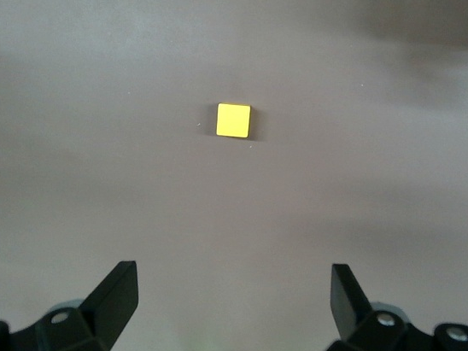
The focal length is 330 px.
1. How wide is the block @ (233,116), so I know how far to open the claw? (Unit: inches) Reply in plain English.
The real-world width of the block @ (233,116) is close to 2.0 in.
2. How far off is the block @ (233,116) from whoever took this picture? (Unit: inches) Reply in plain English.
Seen from the camera, the block @ (233,116) lies at a depth of 20.6 in.
